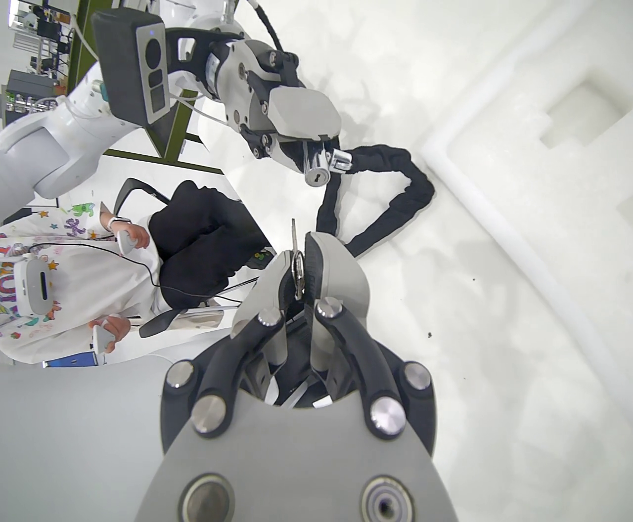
Query: Is the separation between the spot at pixel [358, 356] and the camera under 10cm?
Result: Yes.
Query: Is the separation between the keyhole @ [317, 176] and the camera under 8.4cm?
Result: No.
Query: Is the separation between the spot at pixel [528, 263] and the camera under 12cm?
Result: No.
Query: Is the separation between the spot at pixel [123, 416] and the camera under 20cm?
Result: No.
